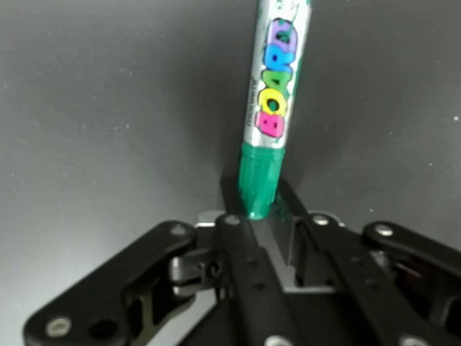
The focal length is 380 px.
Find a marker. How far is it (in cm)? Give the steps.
Location: (263, 108)
Edges: (249, 90), (294, 97)
Size in the image = sqrt((294 - 249)^2 + (97 - 90)^2) = 46 px
Physical size ≈ 1.7 cm
Distance from the camera = focal length * physical size / size in the image = 380 * 1.7 / 46 = 14.0 cm
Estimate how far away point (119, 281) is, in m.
0.10
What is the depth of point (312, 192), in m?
0.17
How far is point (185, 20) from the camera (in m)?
0.15
